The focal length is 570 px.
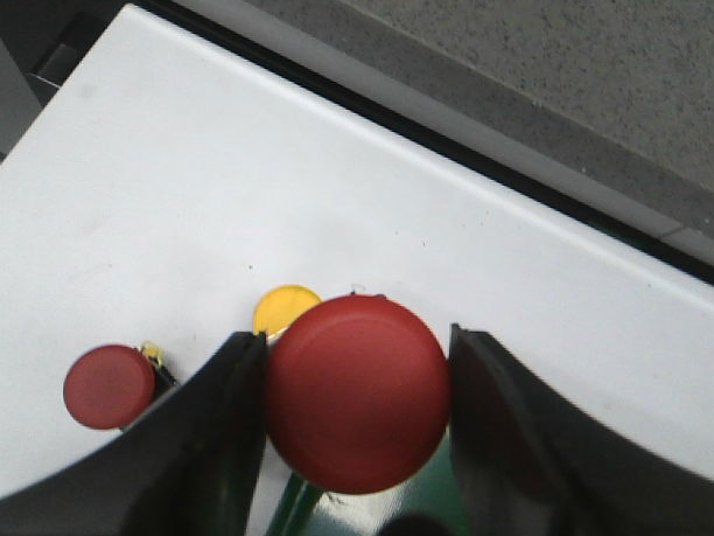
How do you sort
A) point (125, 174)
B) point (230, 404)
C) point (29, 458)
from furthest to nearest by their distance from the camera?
point (125, 174) → point (29, 458) → point (230, 404)

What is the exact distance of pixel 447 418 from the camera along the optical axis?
4.67 inches

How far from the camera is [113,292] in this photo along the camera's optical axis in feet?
1.12

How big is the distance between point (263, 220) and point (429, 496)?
0.19m

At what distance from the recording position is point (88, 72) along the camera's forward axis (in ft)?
1.23

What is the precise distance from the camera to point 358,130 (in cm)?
39.9

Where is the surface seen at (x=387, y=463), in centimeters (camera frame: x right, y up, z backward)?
(0.6, -3.7, -11.2)

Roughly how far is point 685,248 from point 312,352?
0.38m

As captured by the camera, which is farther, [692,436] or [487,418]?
[692,436]

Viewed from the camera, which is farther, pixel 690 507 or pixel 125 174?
pixel 125 174

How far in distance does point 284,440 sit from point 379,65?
0.933ft

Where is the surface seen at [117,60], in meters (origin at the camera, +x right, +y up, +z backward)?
(-0.161, 0.140, -0.381)

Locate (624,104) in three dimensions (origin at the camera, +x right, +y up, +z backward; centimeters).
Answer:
(15.3, 9.4, -32.6)

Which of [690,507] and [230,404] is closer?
[690,507]

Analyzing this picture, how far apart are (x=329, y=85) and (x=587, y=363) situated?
0.26 m

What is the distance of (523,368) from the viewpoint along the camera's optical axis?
104mm

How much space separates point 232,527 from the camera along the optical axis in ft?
0.31

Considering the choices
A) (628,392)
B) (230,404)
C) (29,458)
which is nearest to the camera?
(230,404)

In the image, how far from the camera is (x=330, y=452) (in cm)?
11.1

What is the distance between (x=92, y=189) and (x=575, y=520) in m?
0.35

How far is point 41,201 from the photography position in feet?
1.14

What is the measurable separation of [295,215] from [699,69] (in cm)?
26.5

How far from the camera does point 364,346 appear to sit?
4.51 inches
